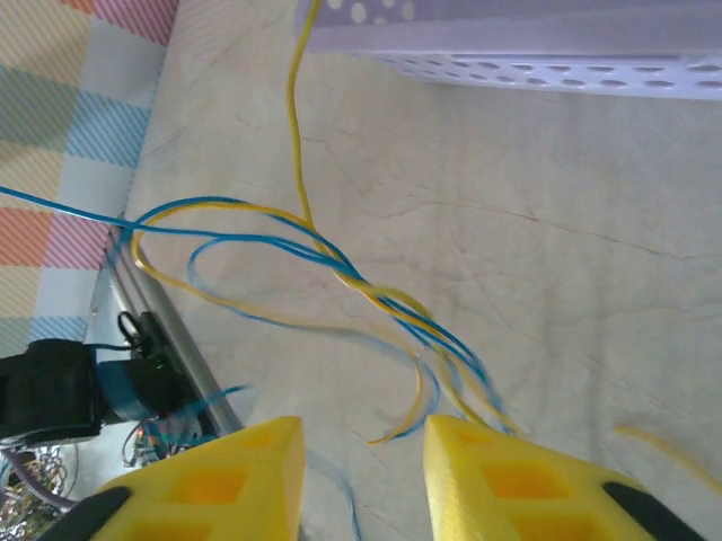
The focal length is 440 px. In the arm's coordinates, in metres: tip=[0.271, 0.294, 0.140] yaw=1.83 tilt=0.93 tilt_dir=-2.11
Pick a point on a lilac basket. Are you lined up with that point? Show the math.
Lilac basket: at (625, 47)
Going straight down, the gripper lands at: (573, 386)
Offset right in the image ~ 0.046 m
Offset up in the image ~ 0.089 m
Image right, in the arm's axes = (cos(yaw), sin(yaw)) = (cos(1.83), sin(1.83)) = (-0.256, 0.967)
Image up, in the arm's axes = (-sin(yaw), cos(yaw)) = (-0.967, -0.256)
Move = offset right * image right + offset up * image up = 0.046 * (-0.256, 0.967) + 0.089 * (-0.967, -0.256) = (-0.098, 0.022) m
New position = tip + move = (0.271, 0.294) + (-0.098, 0.022) = (0.173, 0.316) m
Length of the move = sqrt((-0.098)**2 + 0.022**2) = 0.100 m
Lined up (within 0.02 m)? 0.100 >= 0.02, so no
